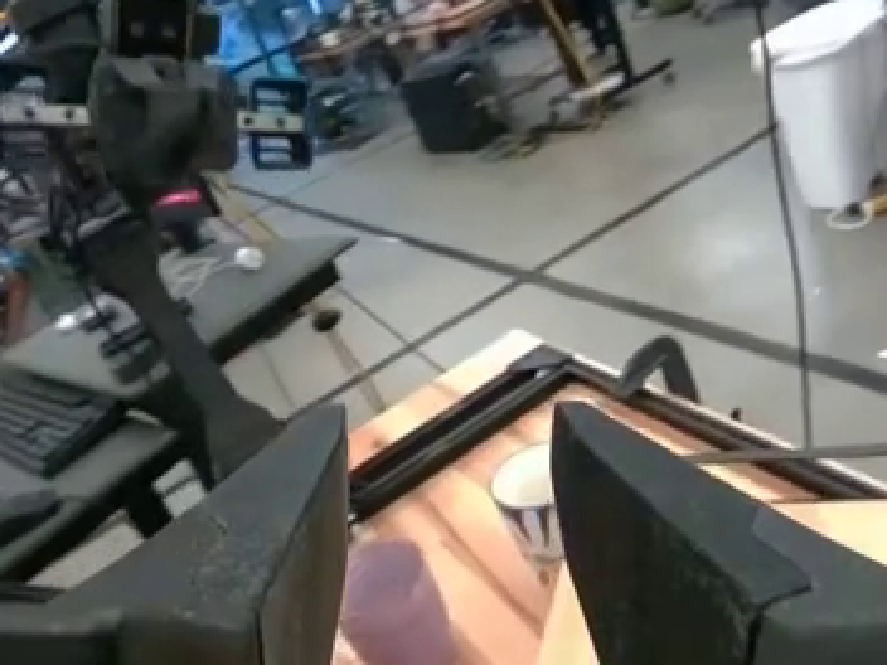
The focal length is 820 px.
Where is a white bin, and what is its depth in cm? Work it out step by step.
Pixel: (835, 99)
Edge pixels: (799, 188), (836, 1)
Apparent span = sqrt((836 - 799)^2 + (188 - 1)^2) = 191 px
Real span: about 64.7 cm
Distance from the camera = focal length * real span / apparent span = 820 * 64.7 / 191 = 277.8 cm
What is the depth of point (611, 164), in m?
4.085
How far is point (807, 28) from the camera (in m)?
2.746
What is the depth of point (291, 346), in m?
3.642
